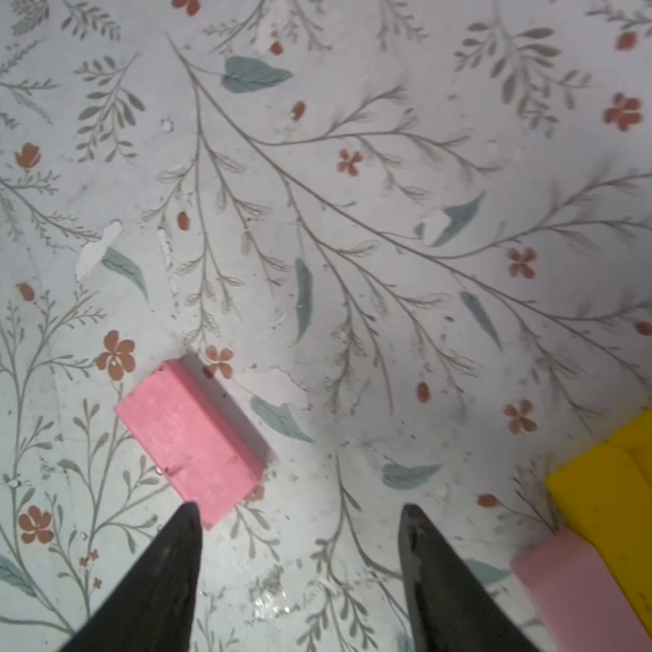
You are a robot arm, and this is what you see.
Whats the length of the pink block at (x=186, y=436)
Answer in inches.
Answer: 2.3 inches
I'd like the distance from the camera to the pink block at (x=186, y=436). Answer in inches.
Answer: 5.8 inches
